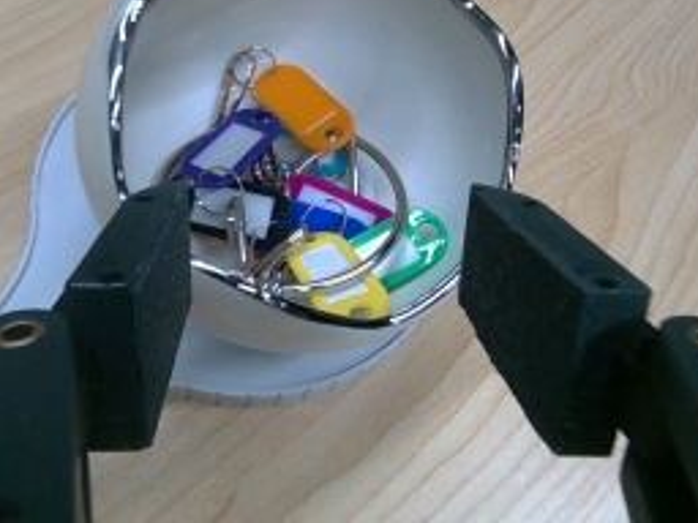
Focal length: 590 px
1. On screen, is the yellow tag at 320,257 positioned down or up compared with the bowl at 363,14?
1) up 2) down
2) down
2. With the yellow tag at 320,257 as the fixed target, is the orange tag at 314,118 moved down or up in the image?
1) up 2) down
2) down
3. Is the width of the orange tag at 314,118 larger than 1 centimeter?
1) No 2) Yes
2) Yes
